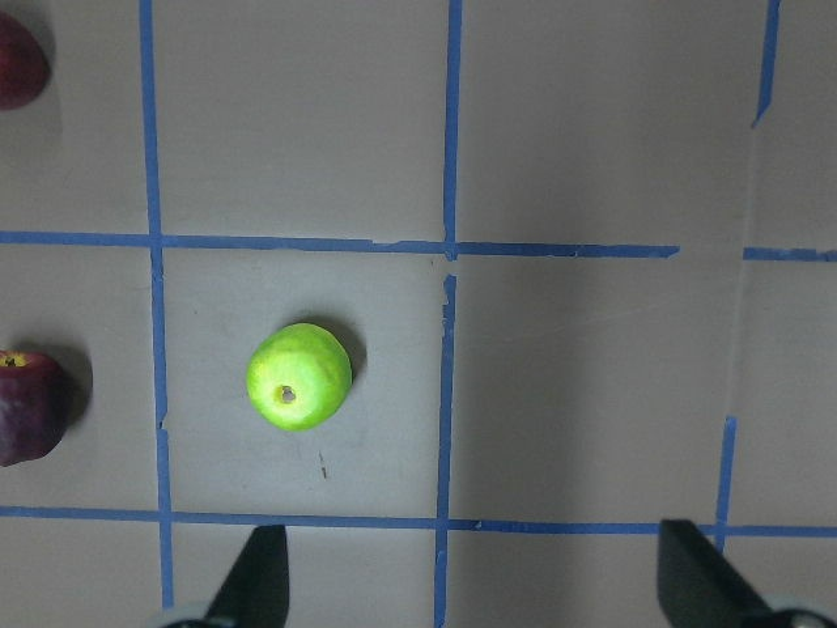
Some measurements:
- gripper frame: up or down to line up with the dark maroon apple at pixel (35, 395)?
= down
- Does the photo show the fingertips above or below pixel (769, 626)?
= above
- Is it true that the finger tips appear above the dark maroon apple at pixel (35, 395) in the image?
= no
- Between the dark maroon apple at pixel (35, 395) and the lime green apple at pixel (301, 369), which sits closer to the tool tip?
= lime green apple
